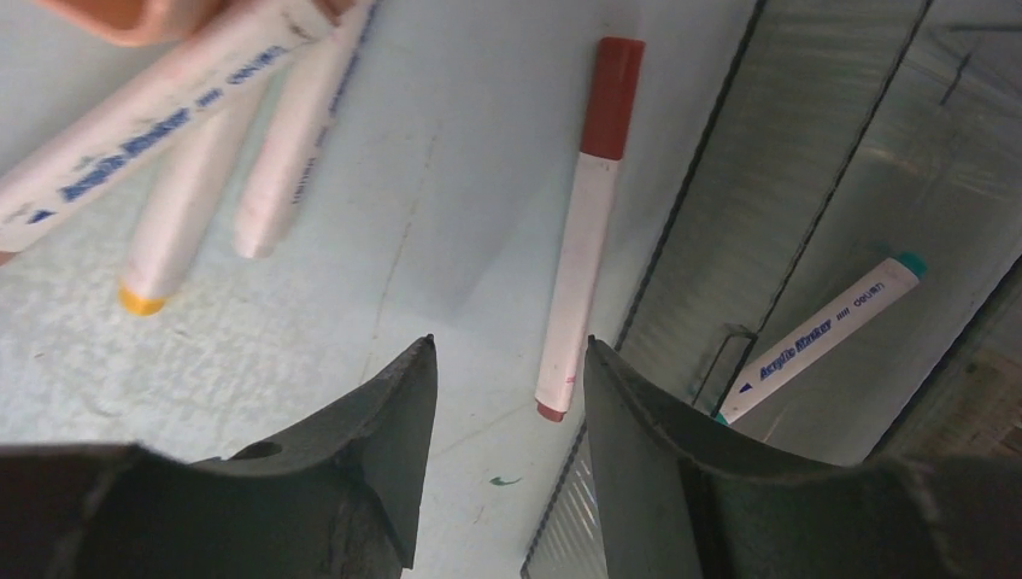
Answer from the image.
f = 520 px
### To tow the red-capped marker at [585, 241] over to the teal-capped marker at [832, 331], which way should the robot drag it, left or right?
right

### If you numbered the red-capped marker at [585, 241] and the teal-capped marker at [832, 331] from right to left, which would get number 1: the red-capped marker at [585, 241] or the teal-capped marker at [832, 331]?
the teal-capped marker

